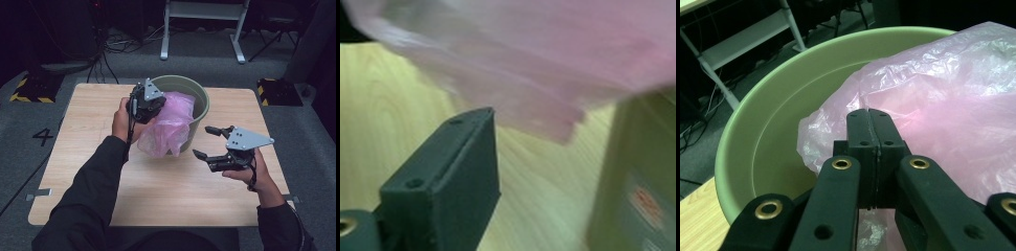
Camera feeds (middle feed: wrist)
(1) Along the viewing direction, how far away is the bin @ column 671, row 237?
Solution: 22.0 centimetres
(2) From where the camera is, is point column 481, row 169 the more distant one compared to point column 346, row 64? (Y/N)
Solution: N
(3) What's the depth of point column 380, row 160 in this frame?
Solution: 38.7 centimetres
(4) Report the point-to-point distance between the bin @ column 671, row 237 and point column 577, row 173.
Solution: 17.4 centimetres
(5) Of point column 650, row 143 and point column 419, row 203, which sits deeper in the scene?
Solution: Point column 650, row 143
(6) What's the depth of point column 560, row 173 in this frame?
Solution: 39.0 centimetres
